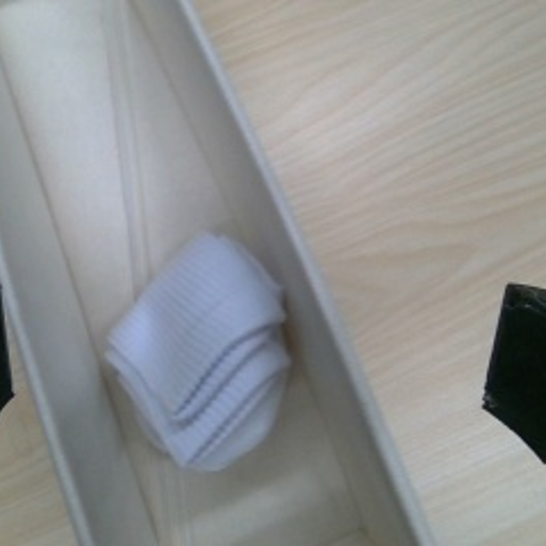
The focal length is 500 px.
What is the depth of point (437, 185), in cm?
28.5
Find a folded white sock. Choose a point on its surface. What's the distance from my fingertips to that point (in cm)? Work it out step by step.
Where the fingertips would meet: at (244, 306), depth ≈ 11.4 cm
Folded white sock: at (203, 346), depth ≈ 20.6 cm
Ahead = object depth - fingertip depth = 20.6 - 11.4 = 9.2 cm
Right of the fingertips ≈ -0.9 cm
Down from the fingertips ≈ 2.3 cm
Distance = √(ahead² + right² + down²) = √(9.2² + (-0.9)² + 2.3²) = 9.5 cm
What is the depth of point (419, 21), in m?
0.312
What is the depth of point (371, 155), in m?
0.291
